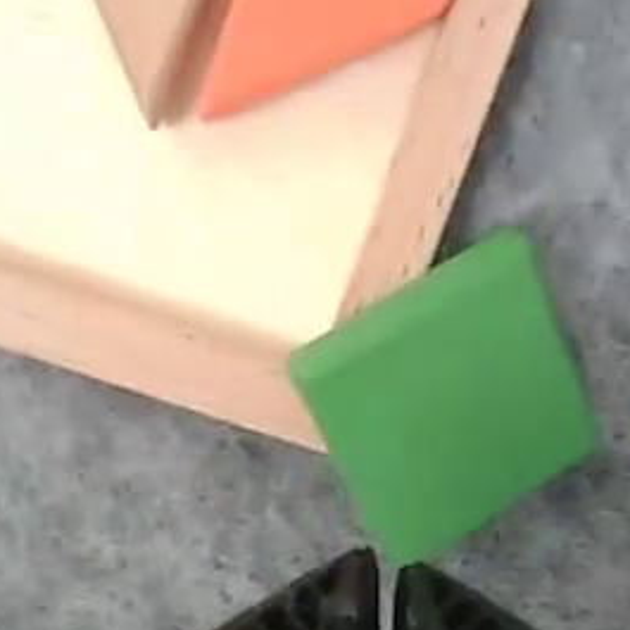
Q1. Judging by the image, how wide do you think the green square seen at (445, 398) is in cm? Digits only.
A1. 3.6

